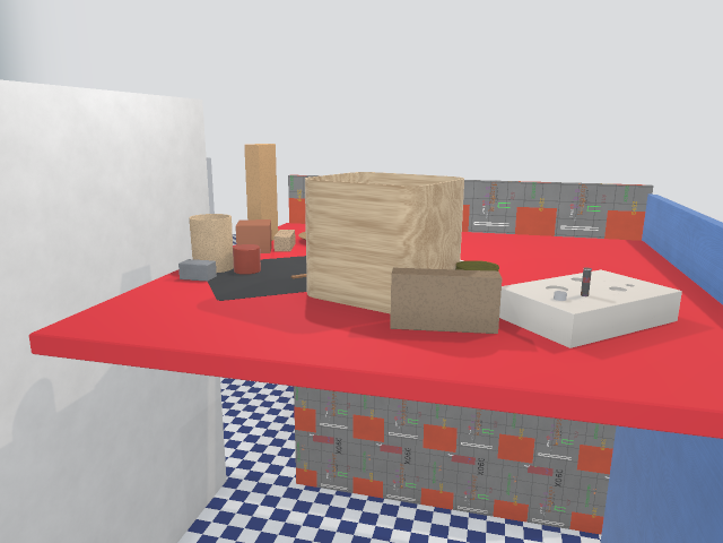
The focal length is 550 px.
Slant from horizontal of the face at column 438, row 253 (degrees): 90
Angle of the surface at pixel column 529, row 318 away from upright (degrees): 0
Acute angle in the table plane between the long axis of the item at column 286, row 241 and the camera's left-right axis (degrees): 89
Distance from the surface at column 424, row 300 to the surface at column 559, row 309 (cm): 17
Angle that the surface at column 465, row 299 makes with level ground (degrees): 90
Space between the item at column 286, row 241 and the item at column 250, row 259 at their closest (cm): 15
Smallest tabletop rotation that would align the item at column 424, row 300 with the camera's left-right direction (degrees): 7
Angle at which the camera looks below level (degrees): 15
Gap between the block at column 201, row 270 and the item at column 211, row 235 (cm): 2
